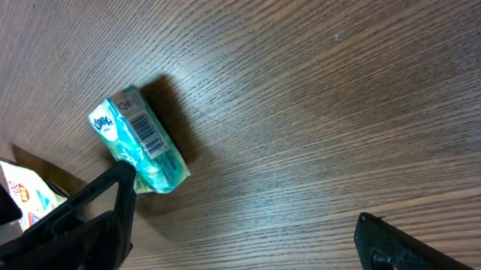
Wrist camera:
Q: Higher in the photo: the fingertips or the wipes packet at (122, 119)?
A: the wipes packet at (122, 119)
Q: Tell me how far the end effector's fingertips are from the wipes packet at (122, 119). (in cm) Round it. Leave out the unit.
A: 10
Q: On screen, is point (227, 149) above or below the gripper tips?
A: above
